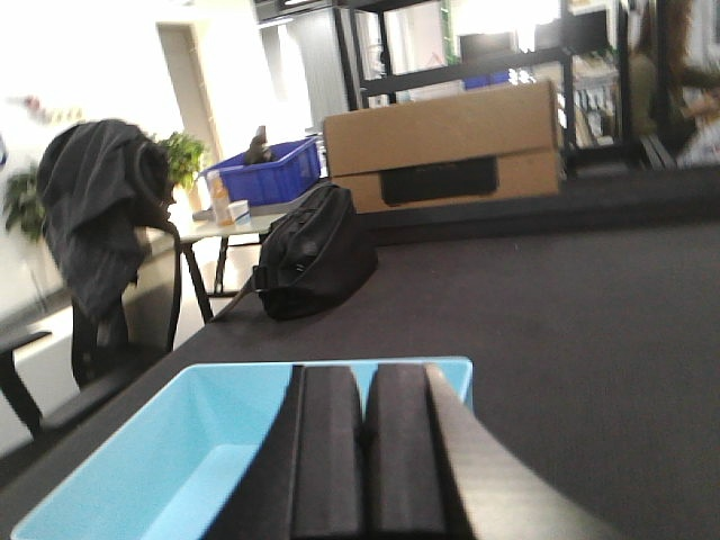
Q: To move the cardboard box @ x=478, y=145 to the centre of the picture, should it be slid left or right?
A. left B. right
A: A.
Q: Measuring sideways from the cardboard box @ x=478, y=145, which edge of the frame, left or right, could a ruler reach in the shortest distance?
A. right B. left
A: A.
